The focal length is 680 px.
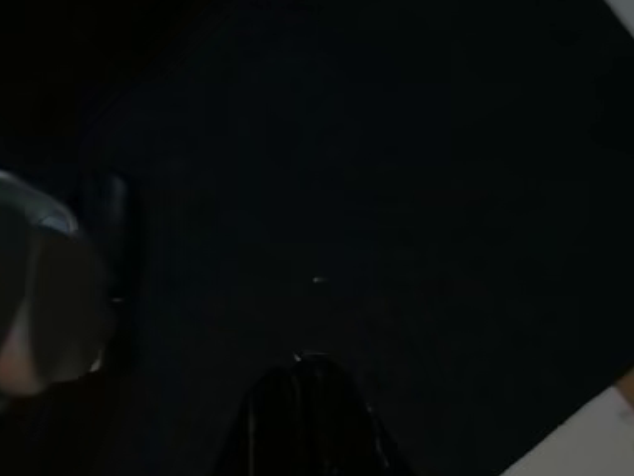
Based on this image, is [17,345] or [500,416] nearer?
[17,345]

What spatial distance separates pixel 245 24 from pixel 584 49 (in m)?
0.316

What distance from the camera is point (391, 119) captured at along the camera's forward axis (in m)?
0.632

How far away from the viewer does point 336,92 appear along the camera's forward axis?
2.028 ft

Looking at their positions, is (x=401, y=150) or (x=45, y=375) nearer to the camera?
(x=45, y=375)

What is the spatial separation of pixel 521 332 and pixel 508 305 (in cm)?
3.0

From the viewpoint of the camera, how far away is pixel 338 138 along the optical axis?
2.045 ft

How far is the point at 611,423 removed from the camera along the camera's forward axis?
689mm

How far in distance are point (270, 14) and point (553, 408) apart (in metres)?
0.459

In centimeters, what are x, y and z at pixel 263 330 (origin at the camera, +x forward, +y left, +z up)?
(63.0, 5.1, -8.7)

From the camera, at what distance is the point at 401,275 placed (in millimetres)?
649

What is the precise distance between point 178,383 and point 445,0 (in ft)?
1.395

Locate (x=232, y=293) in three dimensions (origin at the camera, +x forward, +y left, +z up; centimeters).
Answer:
(62.1, 7.9, -5.2)

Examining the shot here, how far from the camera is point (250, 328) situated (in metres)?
0.627

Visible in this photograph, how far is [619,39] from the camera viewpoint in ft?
2.187

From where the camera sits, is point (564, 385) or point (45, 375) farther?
point (564, 385)

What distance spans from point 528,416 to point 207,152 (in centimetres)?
40.1

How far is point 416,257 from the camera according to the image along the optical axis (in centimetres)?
65.0

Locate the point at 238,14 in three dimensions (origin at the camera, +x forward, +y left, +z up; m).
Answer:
(0.592, 0.069, 0.195)

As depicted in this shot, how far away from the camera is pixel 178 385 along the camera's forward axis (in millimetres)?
620

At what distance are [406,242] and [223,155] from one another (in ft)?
0.620
